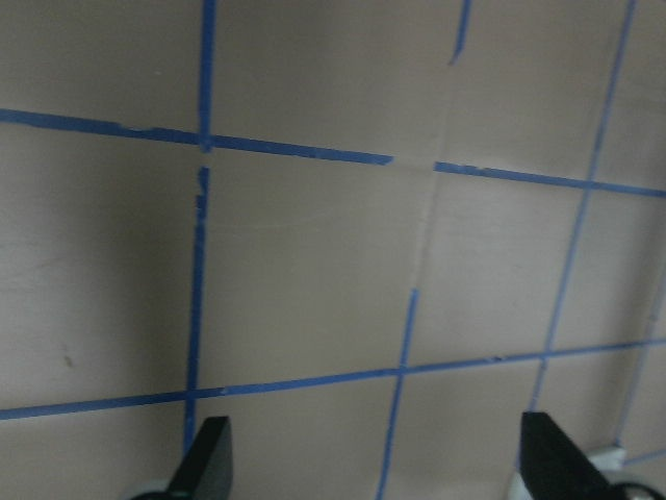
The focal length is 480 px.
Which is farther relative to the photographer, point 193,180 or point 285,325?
point 285,325

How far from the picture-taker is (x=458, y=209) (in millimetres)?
502

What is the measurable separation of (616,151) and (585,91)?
0.088 meters

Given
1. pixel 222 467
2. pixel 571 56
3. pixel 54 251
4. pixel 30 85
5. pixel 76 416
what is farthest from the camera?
pixel 571 56

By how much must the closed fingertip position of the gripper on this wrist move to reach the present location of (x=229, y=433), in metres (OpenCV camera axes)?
(-0.044, -0.003, -0.015)

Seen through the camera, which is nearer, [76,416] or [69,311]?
[69,311]

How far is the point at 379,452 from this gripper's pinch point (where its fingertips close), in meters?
0.439

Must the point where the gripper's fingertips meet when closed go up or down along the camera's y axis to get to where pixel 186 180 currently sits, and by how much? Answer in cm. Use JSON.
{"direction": "up", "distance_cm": 11.7}

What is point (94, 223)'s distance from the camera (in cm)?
38.7

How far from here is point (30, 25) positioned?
33.5 centimetres

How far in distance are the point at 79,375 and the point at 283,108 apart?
0.952 feet

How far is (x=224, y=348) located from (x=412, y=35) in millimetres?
335

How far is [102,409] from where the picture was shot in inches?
17.08

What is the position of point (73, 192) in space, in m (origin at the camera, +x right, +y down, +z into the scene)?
(-0.204, -0.047, 0.375)

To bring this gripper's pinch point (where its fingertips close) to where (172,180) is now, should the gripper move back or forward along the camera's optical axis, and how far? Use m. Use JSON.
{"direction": "forward", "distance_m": 0.237}

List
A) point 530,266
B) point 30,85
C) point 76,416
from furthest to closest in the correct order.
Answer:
point 530,266 → point 76,416 → point 30,85

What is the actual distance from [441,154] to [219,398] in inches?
12.73

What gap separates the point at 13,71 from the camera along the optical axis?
339 mm

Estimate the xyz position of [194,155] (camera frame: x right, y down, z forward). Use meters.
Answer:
(-0.117, -0.079, 0.397)

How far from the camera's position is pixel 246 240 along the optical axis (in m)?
0.434

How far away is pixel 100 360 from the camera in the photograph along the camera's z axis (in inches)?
16.56

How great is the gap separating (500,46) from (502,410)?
1.407 ft

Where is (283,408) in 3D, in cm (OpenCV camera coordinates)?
(-5.4, 16.2, 49.9)

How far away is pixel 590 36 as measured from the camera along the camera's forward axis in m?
0.496

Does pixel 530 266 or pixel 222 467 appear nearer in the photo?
pixel 222 467

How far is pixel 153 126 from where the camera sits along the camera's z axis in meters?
0.381

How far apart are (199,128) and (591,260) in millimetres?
480
